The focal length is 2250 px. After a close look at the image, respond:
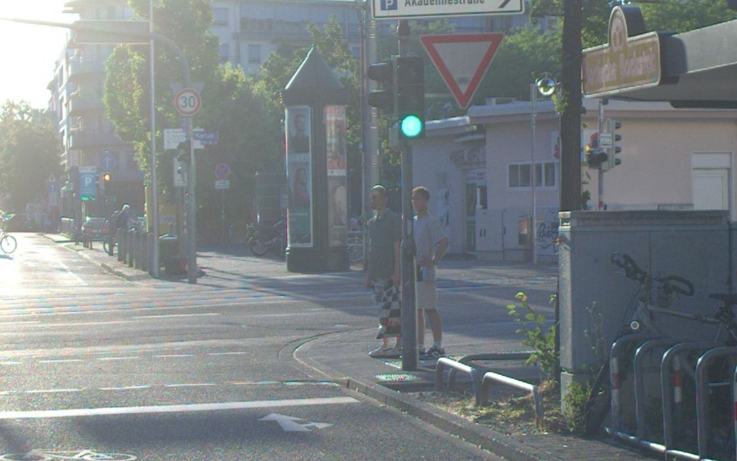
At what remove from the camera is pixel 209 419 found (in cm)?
1742

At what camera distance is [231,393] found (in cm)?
1999

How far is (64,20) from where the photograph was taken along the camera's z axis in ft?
158

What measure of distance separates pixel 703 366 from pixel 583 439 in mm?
937

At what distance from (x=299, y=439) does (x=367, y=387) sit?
5095 mm

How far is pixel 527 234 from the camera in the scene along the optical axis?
57793 millimetres

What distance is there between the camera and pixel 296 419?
688 inches

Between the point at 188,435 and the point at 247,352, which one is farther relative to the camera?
the point at 247,352

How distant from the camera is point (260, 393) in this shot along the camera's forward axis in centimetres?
1998

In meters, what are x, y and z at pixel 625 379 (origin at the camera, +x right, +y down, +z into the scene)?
(1.61, 0.93, 14.16)

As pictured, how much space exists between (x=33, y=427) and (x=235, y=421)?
1687 millimetres

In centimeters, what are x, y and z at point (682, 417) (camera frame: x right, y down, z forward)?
(184, 109, 1320)

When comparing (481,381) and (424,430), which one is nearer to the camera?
(424,430)

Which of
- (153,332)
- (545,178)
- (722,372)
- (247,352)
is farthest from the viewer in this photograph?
(545,178)

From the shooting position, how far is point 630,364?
1418cm

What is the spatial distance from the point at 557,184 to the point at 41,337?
30.8 metres

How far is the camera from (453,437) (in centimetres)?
1607

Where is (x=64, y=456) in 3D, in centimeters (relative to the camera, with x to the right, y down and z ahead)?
(-198, 146, 1459)

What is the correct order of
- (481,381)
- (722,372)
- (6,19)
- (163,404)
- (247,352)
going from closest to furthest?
(722,372)
(163,404)
(481,381)
(247,352)
(6,19)

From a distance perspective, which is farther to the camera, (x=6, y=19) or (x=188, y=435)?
(x=6, y=19)

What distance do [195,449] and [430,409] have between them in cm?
322

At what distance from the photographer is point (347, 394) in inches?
784

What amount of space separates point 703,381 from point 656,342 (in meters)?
0.45
